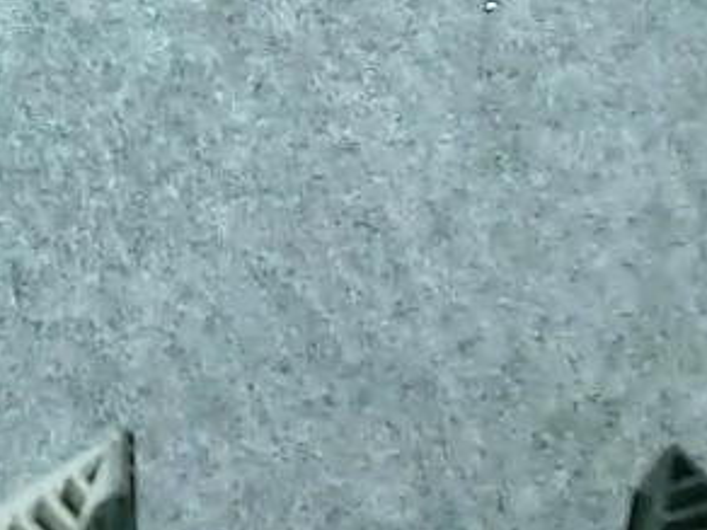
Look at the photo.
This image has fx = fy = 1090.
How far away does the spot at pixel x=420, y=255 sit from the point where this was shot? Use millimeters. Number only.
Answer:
249
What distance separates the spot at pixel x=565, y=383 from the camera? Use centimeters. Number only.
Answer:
24.5
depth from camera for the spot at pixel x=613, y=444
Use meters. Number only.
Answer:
0.243
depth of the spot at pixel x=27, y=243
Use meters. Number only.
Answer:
0.232
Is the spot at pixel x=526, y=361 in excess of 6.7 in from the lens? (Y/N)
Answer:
Y
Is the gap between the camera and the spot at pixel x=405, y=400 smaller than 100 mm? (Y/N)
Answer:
N
